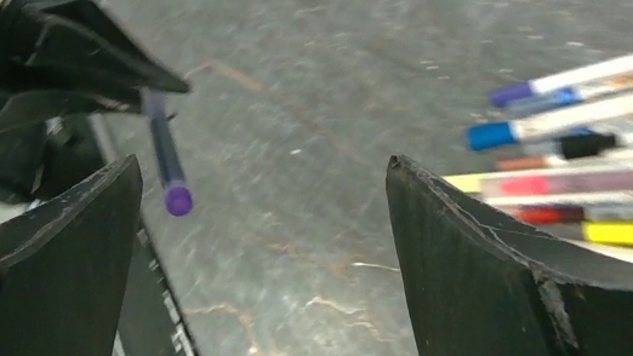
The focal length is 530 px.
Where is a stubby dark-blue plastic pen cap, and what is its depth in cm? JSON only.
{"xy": [491, 135], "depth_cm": 36.2}
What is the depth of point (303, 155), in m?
0.447
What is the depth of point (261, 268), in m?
0.424
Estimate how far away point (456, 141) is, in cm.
38.6
